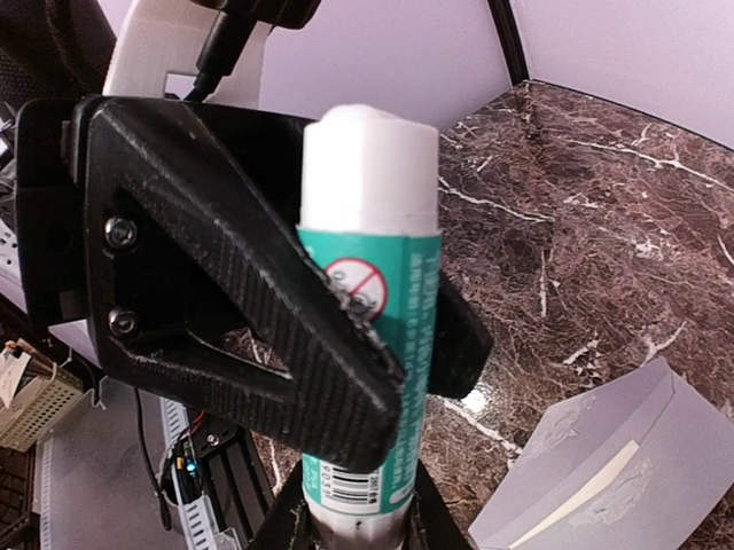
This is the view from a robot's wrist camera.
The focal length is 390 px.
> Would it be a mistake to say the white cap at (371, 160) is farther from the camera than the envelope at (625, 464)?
yes
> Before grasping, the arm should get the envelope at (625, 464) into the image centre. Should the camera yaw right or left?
right
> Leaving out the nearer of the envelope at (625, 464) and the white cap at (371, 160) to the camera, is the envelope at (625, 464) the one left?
yes
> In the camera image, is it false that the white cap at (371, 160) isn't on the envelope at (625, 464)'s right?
no
